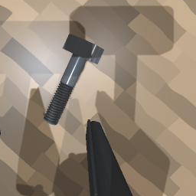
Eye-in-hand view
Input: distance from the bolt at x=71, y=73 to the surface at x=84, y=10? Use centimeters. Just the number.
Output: 5.4
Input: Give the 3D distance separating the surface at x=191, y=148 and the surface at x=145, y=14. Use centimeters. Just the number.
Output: 11.4
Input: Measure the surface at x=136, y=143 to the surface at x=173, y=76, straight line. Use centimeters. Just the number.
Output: 6.2
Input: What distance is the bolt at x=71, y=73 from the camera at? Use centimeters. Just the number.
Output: 16.0
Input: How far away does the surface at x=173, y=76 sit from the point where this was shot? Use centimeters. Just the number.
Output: 18.9
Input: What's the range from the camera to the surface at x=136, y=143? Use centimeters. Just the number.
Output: 19.7
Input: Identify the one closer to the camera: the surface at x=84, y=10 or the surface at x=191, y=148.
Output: surface at x=84, y=10
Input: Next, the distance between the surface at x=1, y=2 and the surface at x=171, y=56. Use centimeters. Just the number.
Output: 14.4
